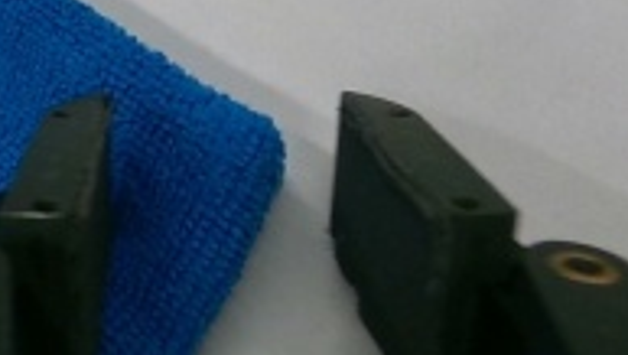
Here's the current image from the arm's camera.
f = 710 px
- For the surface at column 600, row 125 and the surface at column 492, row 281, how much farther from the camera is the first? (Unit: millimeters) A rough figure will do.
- Around 47 millimetres.
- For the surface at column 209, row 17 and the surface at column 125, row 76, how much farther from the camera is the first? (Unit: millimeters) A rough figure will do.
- Around 33 millimetres.
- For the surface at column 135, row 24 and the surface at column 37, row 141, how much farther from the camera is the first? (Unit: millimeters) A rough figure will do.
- Around 53 millimetres.
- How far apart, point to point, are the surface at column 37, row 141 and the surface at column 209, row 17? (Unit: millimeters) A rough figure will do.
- Around 61 millimetres.
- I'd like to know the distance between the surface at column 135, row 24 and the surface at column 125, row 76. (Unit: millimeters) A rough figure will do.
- Around 37 millimetres.
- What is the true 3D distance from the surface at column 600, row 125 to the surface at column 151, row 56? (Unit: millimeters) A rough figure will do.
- Around 73 millimetres.
